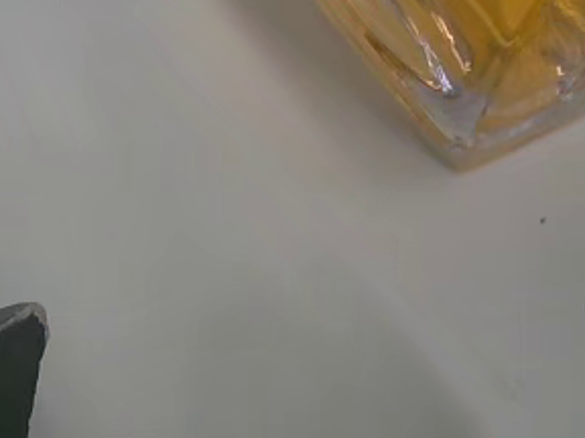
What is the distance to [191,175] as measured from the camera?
0.16 meters

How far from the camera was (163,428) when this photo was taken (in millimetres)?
133

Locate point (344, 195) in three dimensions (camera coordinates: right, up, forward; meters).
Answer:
(0.010, 0.005, 0.163)

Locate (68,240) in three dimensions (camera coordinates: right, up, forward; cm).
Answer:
(-4.4, -0.4, 15.3)

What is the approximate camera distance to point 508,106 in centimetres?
15.8

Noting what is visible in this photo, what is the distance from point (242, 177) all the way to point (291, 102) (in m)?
0.02

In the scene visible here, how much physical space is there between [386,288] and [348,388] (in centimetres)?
2.2

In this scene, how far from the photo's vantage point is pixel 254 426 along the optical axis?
136 mm

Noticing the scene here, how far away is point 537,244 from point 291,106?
0.191 feet

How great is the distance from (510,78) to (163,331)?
7.9 centimetres

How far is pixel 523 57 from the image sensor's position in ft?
0.49

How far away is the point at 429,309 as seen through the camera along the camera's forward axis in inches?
5.92

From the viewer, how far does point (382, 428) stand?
13.7 centimetres

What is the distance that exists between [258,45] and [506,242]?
7.0 cm

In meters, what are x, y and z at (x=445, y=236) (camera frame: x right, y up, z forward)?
(0.030, -0.003, 0.159)

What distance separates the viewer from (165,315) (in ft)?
0.48

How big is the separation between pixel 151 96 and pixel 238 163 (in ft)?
0.09

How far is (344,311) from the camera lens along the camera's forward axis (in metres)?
0.15
